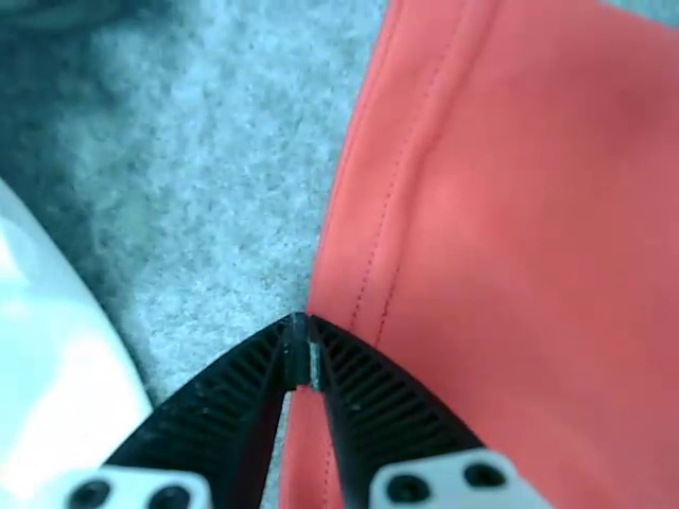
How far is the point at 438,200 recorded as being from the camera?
114mm

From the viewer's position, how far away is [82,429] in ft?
0.40

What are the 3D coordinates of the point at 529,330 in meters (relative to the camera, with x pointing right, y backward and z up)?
(0.051, -0.122, -0.021)

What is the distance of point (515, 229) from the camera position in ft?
0.38

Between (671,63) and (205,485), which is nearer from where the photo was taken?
(205,485)

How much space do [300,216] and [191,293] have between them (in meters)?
0.04

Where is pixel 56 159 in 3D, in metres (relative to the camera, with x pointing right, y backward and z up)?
(-0.064, -0.115, 0.021)

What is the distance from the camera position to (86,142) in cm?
11.4

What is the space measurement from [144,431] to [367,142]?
7.5 cm

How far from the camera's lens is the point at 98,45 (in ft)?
0.36

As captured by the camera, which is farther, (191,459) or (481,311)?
(481,311)

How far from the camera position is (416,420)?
8.9cm

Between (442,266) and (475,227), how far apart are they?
1.2cm

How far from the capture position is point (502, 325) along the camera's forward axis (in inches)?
4.78

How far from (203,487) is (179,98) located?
0.269 feet

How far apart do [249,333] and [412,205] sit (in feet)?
0.17

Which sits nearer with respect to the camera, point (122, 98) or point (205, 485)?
point (205, 485)

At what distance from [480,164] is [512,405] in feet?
0.21

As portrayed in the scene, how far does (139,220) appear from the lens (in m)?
0.12

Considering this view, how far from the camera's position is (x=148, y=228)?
0.391 feet

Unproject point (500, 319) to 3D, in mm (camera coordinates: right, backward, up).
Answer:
(43, -121, -18)
